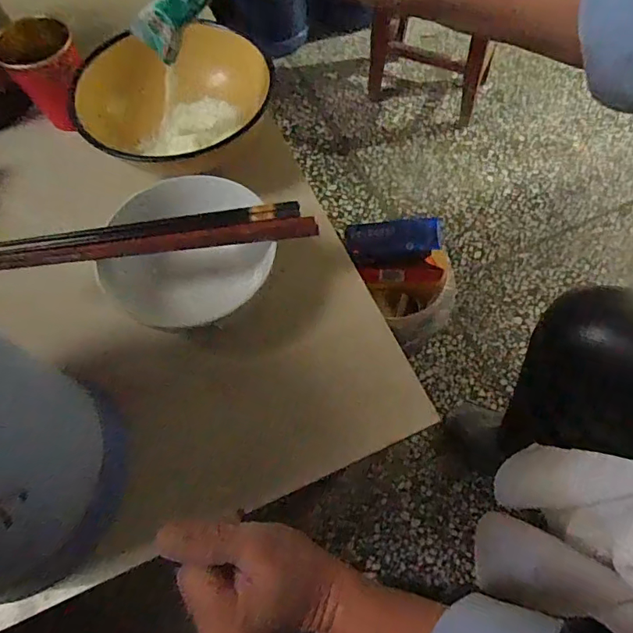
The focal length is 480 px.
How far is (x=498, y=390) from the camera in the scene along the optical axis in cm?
85.5

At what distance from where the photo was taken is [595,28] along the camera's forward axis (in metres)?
0.275

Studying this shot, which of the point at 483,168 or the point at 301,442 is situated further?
the point at 483,168

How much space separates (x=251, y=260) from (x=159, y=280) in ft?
0.262

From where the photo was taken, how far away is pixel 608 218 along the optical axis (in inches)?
39.92

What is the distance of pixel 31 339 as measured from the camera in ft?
1.283

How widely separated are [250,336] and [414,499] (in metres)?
0.514

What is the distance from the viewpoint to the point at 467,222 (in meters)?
1.034

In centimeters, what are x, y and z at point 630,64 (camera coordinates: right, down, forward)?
(18.5, -14.8, 27.9)

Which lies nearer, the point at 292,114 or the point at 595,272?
the point at 595,272

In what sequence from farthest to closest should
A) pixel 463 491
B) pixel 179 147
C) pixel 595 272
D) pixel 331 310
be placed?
1. pixel 595 272
2. pixel 463 491
3. pixel 179 147
4. pixel 331 310

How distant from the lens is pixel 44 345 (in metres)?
0.386

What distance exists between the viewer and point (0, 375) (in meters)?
0.351

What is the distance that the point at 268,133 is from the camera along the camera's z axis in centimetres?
52.4

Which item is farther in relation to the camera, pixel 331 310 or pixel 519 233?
pixel 519 233

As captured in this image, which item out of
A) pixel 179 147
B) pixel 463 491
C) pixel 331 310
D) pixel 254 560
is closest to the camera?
pixel 254 560

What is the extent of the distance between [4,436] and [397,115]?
110.9 centimetres

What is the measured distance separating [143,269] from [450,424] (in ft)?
1.935

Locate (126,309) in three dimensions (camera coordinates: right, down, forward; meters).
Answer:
(-0.156, -0.005, 0.405)

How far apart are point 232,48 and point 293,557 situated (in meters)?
0.449

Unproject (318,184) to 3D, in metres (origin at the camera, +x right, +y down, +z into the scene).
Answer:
(0.007, -0.298, 1.102)

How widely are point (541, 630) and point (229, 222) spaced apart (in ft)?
1.127

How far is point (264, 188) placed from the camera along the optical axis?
0.479m
